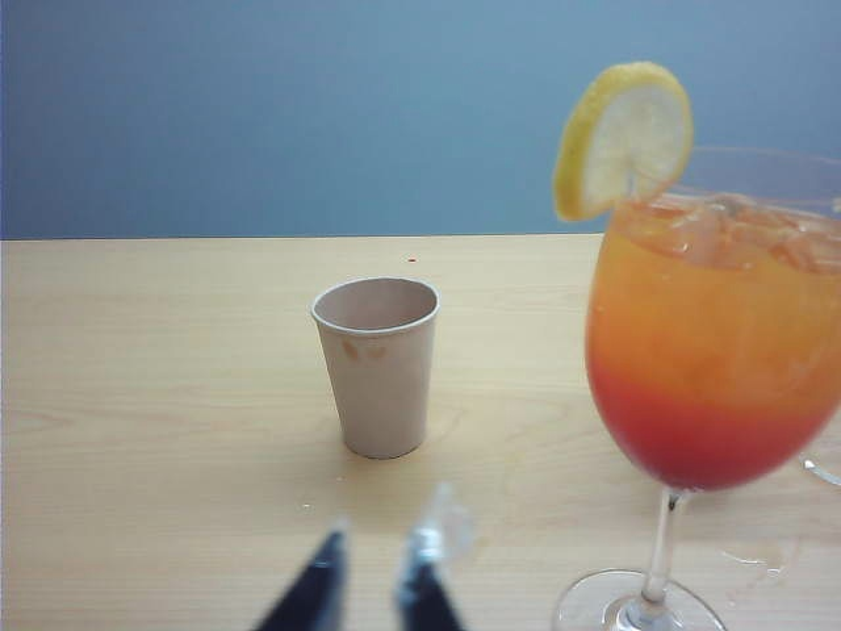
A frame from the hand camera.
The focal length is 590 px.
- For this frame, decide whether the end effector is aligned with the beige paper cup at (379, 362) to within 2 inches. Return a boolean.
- False
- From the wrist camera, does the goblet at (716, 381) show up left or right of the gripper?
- Right
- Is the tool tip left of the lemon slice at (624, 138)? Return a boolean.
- True
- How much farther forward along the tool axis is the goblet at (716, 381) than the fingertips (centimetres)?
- 6.5 centimetres
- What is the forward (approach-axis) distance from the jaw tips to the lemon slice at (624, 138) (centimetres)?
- 10.8 centimetres
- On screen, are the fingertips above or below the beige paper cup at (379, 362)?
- Below
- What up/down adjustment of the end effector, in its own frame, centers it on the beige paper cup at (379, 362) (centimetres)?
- Down: 9.9 centimetres
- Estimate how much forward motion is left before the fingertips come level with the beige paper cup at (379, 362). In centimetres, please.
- 20.7 centimetres
